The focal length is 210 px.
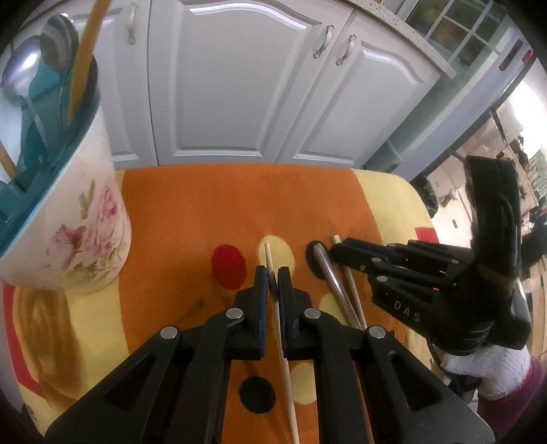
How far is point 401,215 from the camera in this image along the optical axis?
0.25 m

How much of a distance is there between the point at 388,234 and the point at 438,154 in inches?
25.63

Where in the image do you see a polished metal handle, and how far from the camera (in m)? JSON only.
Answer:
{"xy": [333, 285], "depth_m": 0.174}

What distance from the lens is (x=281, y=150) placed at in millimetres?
751

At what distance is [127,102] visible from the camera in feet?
1.32

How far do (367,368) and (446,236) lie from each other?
168.0 centimetres

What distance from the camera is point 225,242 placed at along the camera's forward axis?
0.17m

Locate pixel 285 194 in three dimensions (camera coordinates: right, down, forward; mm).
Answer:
(15, -29, 205)

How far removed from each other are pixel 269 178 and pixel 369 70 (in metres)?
0.55

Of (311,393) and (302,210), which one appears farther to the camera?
(302,210)

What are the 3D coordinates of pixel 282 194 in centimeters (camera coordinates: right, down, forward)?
(1.1, -2.8, 20.4)

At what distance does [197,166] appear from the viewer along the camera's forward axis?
191 millimetres

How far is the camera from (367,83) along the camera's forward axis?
0.49 metres

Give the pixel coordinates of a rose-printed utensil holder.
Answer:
[85,232]

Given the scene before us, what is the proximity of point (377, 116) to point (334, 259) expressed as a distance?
2.312ft

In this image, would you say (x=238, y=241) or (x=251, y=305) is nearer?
(x=251, y=305)

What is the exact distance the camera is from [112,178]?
0.294 ft

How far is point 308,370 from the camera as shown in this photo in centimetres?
13.9

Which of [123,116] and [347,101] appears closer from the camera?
[123,116]
